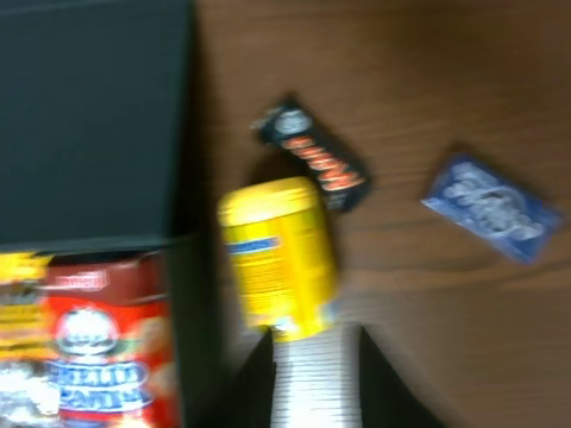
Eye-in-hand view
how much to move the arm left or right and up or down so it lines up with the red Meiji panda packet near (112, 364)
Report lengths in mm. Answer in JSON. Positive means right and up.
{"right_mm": -106, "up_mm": -87}
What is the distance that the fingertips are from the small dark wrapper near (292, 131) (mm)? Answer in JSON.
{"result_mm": 180}
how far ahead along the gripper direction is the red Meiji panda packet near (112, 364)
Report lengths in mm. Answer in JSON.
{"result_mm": 79}
